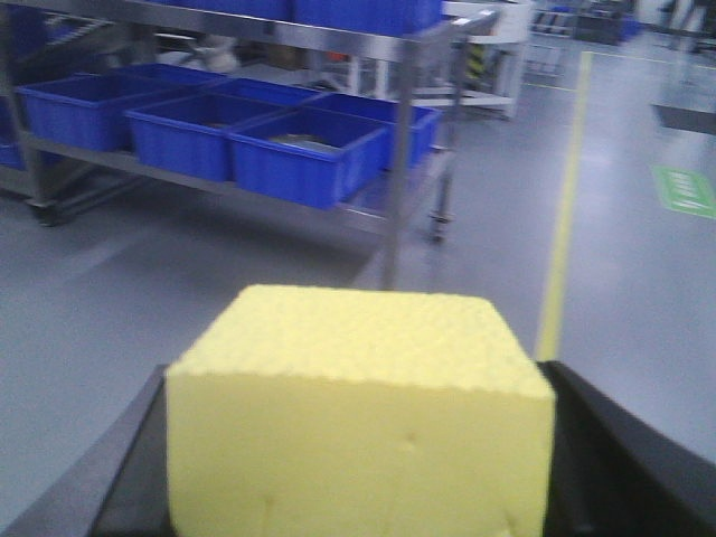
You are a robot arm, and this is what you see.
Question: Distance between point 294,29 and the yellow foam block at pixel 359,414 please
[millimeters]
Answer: 1512

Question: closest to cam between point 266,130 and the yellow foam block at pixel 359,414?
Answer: yellow foam block at pixel 359,414

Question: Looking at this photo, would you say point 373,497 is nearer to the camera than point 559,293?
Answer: Yes

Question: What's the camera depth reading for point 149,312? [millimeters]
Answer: 1813

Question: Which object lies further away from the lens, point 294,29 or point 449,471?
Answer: point 294,29

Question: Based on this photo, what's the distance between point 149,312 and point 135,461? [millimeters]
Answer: 1847

